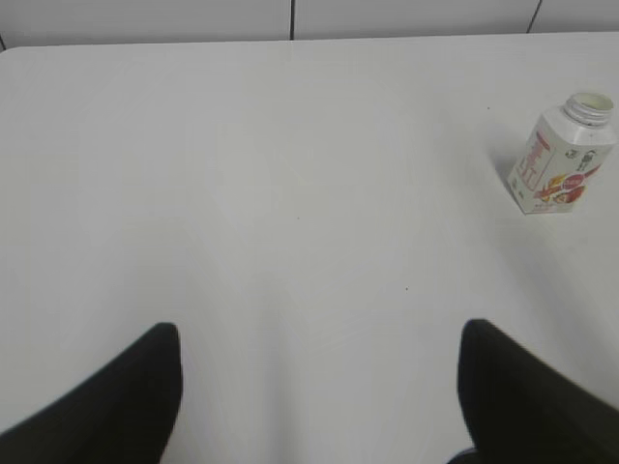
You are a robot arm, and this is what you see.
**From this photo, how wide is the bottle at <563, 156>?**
0.067 meters.

